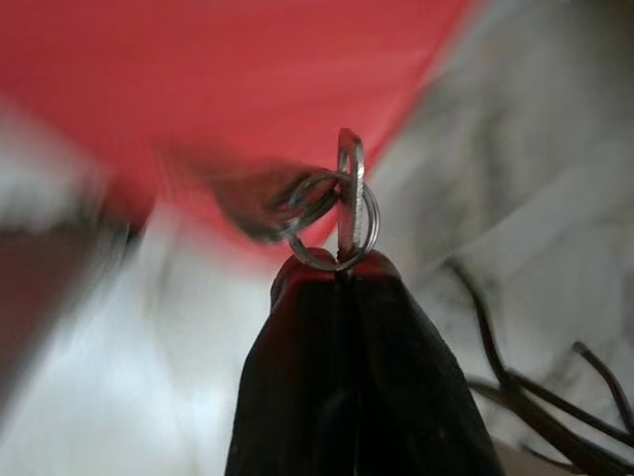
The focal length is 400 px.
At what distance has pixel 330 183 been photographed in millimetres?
86

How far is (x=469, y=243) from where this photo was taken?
845 millimetres

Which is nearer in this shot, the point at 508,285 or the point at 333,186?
the point at 333,186

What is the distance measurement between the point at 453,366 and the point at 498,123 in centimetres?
86.5

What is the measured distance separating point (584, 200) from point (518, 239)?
17.6 cm

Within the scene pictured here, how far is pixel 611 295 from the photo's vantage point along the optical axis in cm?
97.2

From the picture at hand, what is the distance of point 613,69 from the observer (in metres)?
0.836

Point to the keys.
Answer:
(342, 212)

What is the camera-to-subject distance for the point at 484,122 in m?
0.808

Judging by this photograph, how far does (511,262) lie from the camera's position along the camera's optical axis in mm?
877

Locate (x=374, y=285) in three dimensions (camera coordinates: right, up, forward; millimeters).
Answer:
(11, -10, 73)

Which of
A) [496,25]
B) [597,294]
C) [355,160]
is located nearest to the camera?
[355,160]

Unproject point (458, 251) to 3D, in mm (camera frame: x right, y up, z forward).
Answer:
(302, -39, 844)

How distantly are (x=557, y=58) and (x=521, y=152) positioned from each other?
8.15 inches

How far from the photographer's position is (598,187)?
2.863ft

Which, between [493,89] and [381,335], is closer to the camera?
[381,335]

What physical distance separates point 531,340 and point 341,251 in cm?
105.5

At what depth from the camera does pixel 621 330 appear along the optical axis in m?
1.023
